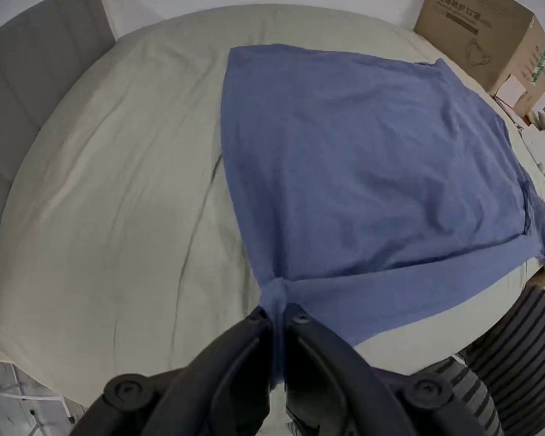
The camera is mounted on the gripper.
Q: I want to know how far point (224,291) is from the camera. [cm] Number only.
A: 15.0
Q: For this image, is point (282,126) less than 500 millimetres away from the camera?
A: yes
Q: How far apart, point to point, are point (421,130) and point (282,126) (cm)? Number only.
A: 19.3
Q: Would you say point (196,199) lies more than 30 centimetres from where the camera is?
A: no
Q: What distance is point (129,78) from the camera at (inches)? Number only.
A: 11.2
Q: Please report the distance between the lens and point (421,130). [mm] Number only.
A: 221
